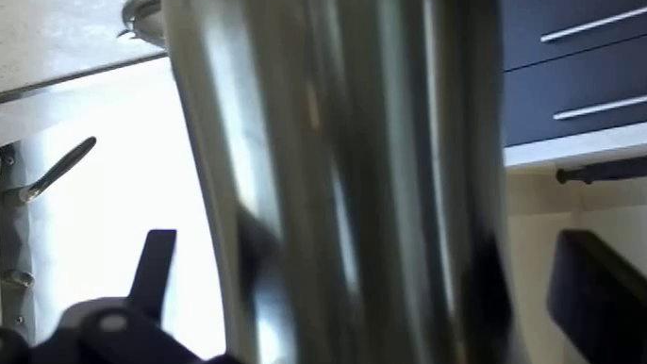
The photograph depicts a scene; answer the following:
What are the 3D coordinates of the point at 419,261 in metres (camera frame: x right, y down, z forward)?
(0.020, 0.017, 0.155)

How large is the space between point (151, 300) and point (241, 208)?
4.2cm

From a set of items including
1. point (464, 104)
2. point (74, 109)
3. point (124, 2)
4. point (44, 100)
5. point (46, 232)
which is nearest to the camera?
point (464, 104)

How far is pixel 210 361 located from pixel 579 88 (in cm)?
128.1

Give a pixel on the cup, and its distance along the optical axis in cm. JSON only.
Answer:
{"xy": [337, 101], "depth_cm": 15.1}

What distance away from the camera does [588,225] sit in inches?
69.85

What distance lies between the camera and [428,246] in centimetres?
15.6

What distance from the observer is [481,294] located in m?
0.162

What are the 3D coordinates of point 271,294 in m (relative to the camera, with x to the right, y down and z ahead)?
(-0.012, 0.026, 0.157)

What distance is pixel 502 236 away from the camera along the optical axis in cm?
17.3

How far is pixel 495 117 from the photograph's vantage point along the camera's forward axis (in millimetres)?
173

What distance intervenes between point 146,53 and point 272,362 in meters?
0.249

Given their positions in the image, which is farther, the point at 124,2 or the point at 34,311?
the point at 34,311

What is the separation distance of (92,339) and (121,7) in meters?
0.219

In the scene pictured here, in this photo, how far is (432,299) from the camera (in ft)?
0.511

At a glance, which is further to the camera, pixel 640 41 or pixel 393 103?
pixel 640 41

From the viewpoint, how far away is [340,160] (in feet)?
0.499

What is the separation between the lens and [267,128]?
153 mm
